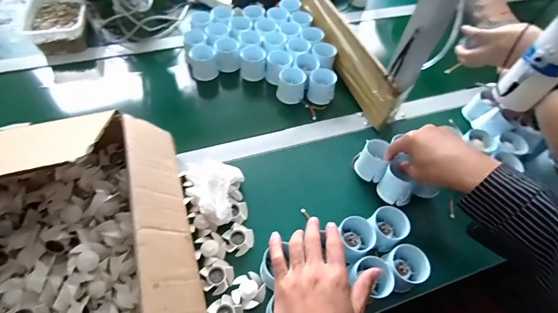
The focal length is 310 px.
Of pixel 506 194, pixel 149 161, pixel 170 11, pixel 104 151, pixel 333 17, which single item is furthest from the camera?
pixel 170 11

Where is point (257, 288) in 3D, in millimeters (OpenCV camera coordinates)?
(-29, 179, 414)

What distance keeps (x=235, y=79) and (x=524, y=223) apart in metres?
0.581

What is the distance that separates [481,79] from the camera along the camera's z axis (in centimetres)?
78.0

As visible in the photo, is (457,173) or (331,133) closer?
(457,173)

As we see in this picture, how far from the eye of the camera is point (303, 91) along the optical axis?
2.067 feet

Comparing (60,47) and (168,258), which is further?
(60,47)

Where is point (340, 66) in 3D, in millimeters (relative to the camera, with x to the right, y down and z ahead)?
(137, -199, 679)

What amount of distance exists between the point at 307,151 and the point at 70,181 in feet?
1.294

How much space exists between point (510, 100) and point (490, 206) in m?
0.178

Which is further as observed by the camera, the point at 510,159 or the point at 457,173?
the point at 510,159

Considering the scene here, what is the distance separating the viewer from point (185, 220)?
0.416 m

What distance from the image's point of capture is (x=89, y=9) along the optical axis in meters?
0.780

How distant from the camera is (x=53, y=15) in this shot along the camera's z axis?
0.713 meters

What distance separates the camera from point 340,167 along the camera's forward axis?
602 mm

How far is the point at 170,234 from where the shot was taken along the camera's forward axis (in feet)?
1.225

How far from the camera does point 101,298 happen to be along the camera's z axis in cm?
38.0

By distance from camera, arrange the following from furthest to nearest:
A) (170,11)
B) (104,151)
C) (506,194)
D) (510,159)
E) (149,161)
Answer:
1. (170,11)
2. (510,159)
3. (104,151)
4. (149,161)
5. (506,194)

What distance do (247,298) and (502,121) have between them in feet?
1.787

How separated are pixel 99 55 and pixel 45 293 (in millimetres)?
564

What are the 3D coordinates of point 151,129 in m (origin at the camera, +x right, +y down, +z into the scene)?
(-0.191, -0.041, 0.459)

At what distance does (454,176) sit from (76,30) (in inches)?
30.36

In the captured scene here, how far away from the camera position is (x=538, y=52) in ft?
1.237
